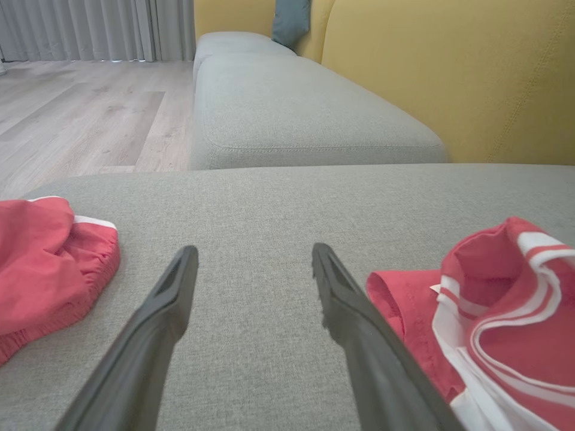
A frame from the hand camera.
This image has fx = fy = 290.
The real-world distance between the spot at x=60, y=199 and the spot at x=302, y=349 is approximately 26.5 cm.
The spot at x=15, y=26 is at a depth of 262.2 cm.
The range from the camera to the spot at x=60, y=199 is 26.3 cm.
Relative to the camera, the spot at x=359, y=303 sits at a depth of 7.8 cm.
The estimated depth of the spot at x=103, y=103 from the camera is 178.8 cm.
